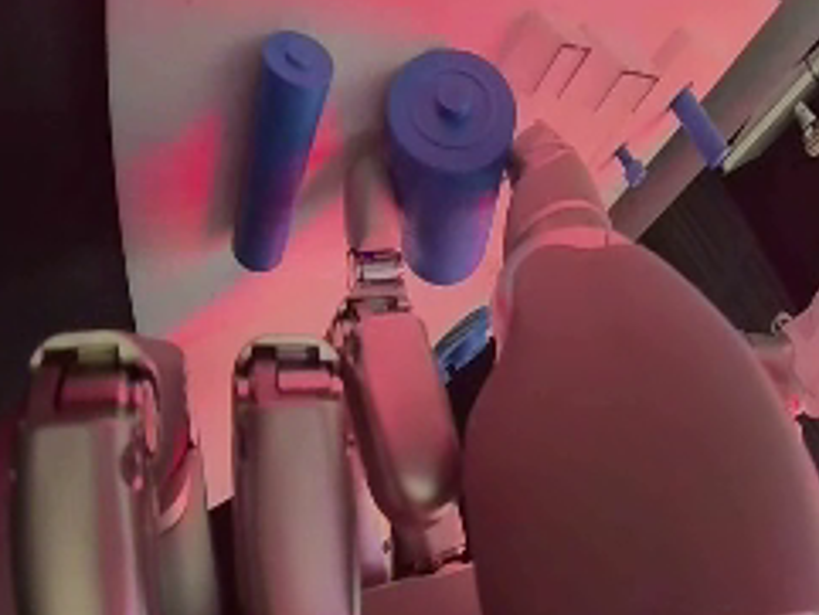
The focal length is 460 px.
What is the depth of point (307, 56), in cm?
8.1
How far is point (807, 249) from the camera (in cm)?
216.1
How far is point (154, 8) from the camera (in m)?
0.061
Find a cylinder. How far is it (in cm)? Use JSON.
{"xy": [293, 69], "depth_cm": 7.8}
